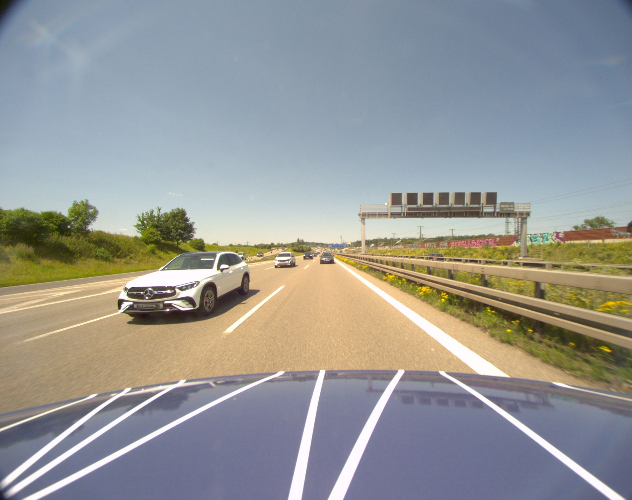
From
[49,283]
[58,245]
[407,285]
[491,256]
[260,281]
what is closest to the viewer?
[407,285]

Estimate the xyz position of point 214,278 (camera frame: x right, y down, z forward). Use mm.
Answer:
(-2809, 795, 6551)

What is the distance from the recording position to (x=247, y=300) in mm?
8265

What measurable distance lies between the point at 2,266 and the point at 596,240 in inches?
2494

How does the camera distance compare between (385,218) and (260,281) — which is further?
(385,218)

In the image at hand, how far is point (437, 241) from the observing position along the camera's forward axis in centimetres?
7681

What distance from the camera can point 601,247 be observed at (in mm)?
28094

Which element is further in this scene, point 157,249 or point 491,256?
point 491,256

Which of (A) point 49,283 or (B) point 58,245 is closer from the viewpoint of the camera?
(A) point 49,283

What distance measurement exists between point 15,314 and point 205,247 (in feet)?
176

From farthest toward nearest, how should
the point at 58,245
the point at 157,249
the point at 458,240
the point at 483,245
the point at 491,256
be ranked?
the point at 458,240 → the point at 483,245 → the point at 491,256 → the point at 157,249 → the point at 58,245

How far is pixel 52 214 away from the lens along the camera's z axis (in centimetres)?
2682

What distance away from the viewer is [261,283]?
12657mm

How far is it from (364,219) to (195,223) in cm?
3757

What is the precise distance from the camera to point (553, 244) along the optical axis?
3560 centimetres

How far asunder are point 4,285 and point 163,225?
29.7m

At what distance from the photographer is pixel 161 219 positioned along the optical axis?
45.5 m

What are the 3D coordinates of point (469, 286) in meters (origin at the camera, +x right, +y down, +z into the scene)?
(5.16, 1.22, 7.65)

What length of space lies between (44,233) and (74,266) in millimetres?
3911

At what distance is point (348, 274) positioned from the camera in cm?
1614

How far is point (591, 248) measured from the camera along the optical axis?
95.1 ft

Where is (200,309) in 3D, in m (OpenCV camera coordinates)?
(-2.73, 1.41, 5.57)

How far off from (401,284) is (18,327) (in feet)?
36.2
